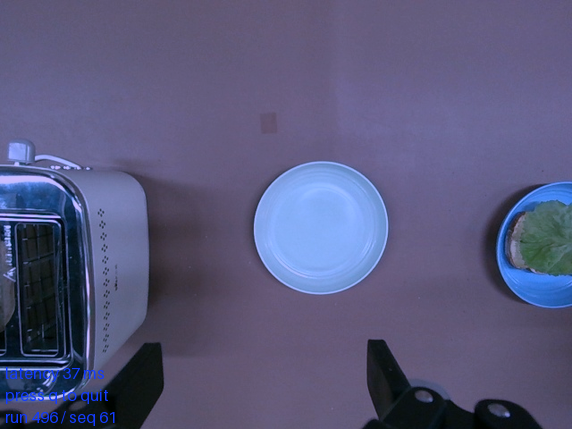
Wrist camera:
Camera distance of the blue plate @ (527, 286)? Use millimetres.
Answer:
About 546 mm from the camera.
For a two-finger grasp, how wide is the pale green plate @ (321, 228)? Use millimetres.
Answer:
The pale green plate @ (321, 228): about 201 mm.
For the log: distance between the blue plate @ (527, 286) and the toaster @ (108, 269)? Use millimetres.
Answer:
About 608 mm.
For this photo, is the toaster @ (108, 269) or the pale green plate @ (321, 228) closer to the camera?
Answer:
The toaster is in front.
